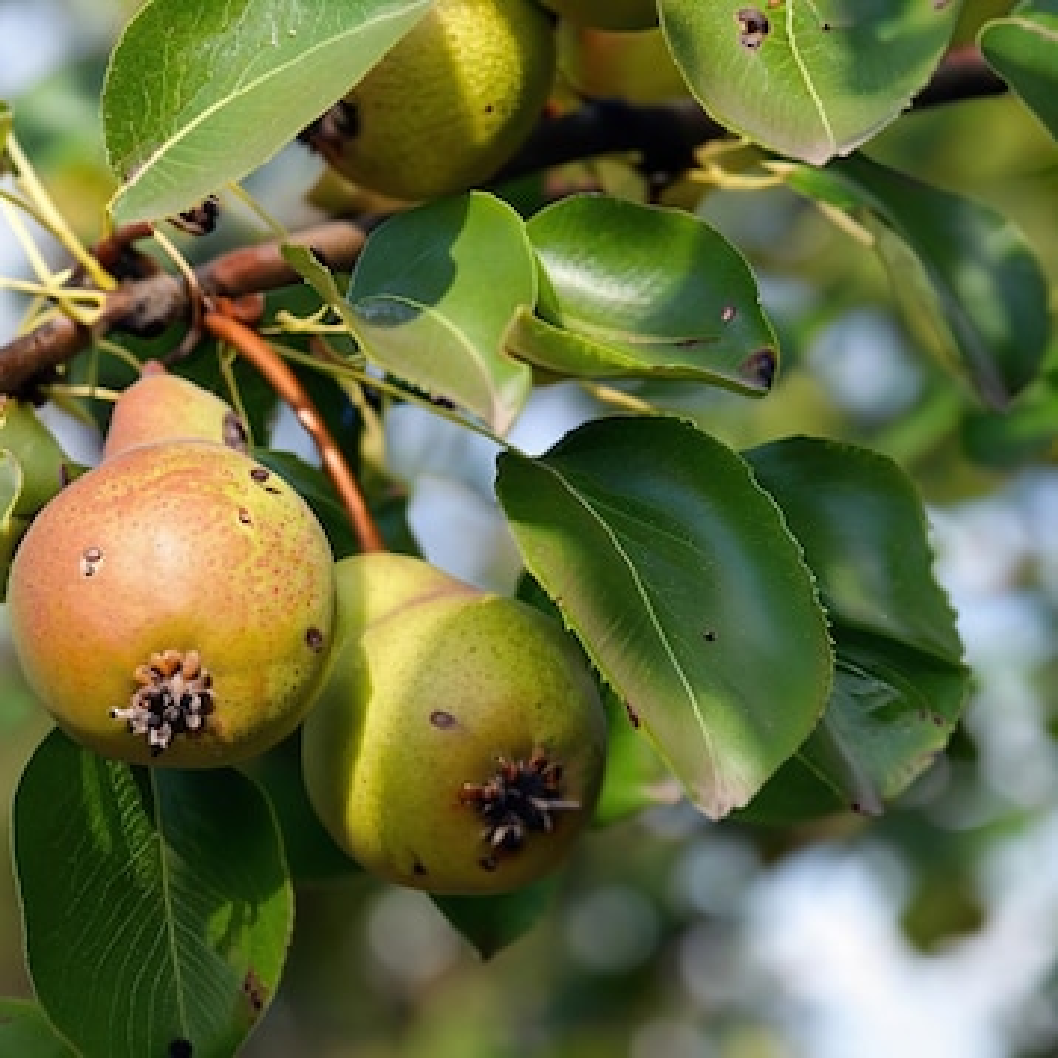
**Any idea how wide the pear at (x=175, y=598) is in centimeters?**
5.3

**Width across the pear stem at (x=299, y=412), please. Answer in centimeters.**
0.4

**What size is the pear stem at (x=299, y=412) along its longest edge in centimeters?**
5.6

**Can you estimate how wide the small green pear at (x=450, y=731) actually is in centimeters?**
5.2

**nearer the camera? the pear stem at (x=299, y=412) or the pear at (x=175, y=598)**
pear

